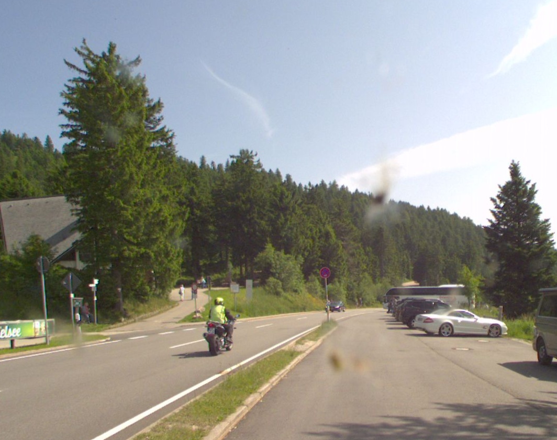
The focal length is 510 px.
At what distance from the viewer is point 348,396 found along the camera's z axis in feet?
25.4

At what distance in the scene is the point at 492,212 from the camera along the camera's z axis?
36934 mm

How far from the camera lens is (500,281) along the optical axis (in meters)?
35.4

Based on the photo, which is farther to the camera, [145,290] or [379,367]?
[145,290]

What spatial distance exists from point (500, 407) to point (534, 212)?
32.0 m

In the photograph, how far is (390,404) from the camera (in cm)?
696

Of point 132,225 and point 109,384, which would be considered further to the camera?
point 132,225

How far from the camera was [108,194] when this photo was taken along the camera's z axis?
123 ft

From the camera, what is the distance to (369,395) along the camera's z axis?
7.77 meters

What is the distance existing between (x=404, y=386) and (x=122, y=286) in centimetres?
3603

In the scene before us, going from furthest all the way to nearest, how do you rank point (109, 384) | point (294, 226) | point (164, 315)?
point (294, 226), point (164, 315), point (109, 384)

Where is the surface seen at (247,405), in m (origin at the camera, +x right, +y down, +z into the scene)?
(-0.41, 2.59, 7.03)

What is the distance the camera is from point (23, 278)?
38916 mm

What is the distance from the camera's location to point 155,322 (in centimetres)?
3914

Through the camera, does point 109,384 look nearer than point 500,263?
Yes

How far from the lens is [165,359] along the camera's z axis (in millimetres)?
13513

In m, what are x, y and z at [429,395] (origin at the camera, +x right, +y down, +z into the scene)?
(2.43, 2.77, 7.61)

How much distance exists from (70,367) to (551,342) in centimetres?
1168

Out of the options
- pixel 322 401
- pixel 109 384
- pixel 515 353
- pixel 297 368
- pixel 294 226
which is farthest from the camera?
pixel 294 226

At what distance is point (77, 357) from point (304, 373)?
7.44m

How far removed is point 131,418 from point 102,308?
33093mm

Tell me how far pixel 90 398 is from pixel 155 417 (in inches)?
80.5

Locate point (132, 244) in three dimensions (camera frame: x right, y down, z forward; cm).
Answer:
(-1030, 195, 3906)
